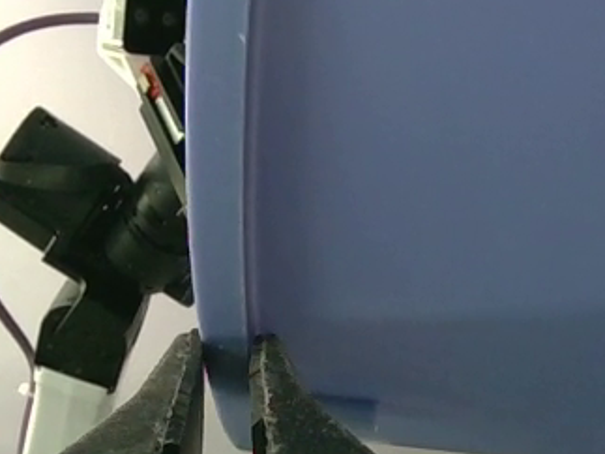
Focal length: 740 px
(1) Not the pixel distance, the real one: how far is pixel (47, 158) from pixel (587, 149)? Reply in plain English.
Solution: The straight-line distance between pixel (47, 158) and pixel (587, 149) is 0.358 meters.
(2) Camera distance of pixel (587, 149)? Reply in plain English.
Solution: Along the camera's viewing axis, pixel (587, 149) is 0.119 meters out.
(3) Work out whether pixel (47, 158) or pixel (300, 351) is the more distant one. Reply in plain English.
Solution: Out of pixel (47, 158) and pixel (300, 351), the one further from the camera is pixel (47, 158).
(4) Now find how far pixel (300, 351) is from pixel (278, 417). Reply in plain English.
Solution: Pixel (278, 417) and pixel (300, 351) are 0.039 meters apart.
(5) Estimate how far from the lens pixel (278, 417) is. Reply in plain English.
Solution: The depth of pixel (278, 417) is 0.096 meters.
(6) I'd like the distance from the camera to pixel (210, 211). Reply in plain English.
Solution: Along the camera's viewing axis, pixel (210, 211) is 0.119 meters out.
(7) From the camera, how far is pixel (278, 207)? Reply in plain English.
Solution: The image puts pixel (278, 207) at a depth of 0.122 meters.
